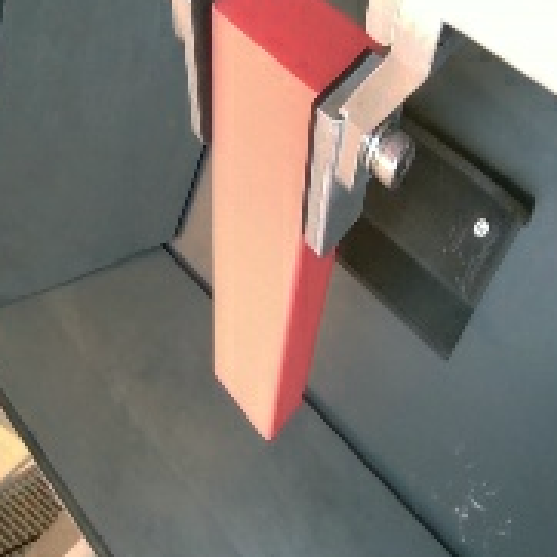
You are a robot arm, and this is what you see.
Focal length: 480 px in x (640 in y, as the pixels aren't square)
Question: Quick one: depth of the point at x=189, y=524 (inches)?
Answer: Approximately 17.3in.

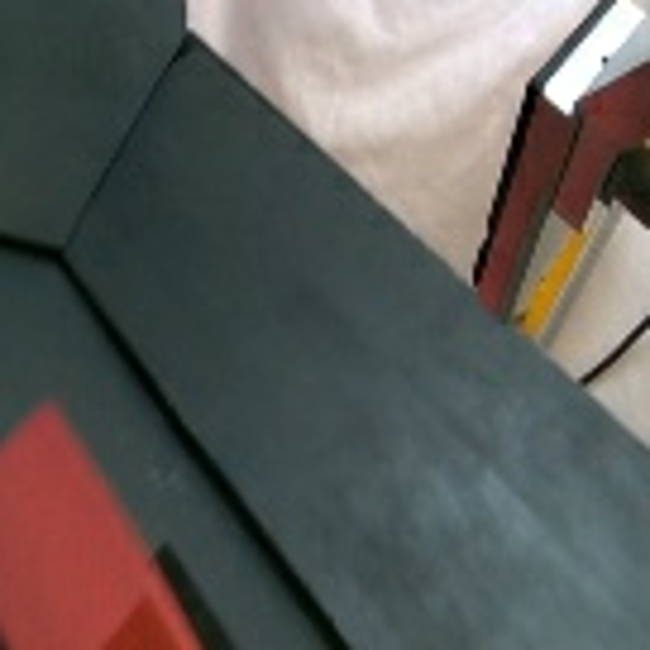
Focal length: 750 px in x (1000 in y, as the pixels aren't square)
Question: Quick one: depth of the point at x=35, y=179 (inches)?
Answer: Approximately 20.0in.

